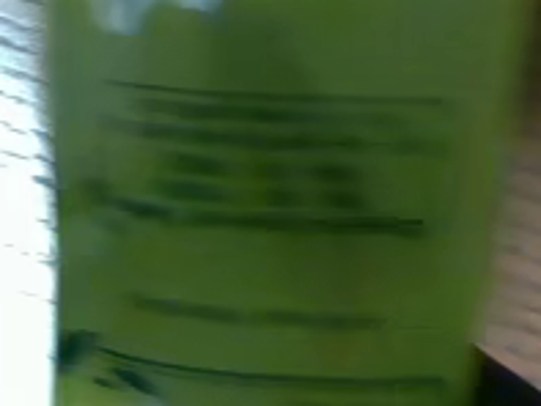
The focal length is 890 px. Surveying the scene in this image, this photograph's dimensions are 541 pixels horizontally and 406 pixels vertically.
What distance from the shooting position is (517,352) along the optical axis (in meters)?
0.14

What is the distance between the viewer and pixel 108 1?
0.06 m

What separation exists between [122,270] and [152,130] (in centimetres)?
1.2

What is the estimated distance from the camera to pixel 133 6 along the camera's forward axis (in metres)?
0.06

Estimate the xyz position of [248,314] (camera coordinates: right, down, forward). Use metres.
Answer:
(-0.002, 0.008, 0.071)

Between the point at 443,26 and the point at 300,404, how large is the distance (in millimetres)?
31

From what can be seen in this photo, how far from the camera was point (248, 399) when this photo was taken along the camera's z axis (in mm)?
73

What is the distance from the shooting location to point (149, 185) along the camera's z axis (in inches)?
2.66

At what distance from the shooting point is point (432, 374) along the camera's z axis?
0.249ft

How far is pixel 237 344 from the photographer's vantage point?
7.1 cm

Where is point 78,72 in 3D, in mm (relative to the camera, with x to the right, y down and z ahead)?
(-15, -10, 66)

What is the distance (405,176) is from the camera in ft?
0.23

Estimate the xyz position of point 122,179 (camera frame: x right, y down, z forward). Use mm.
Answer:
(-11, -2, 68)

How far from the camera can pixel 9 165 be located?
131 mm
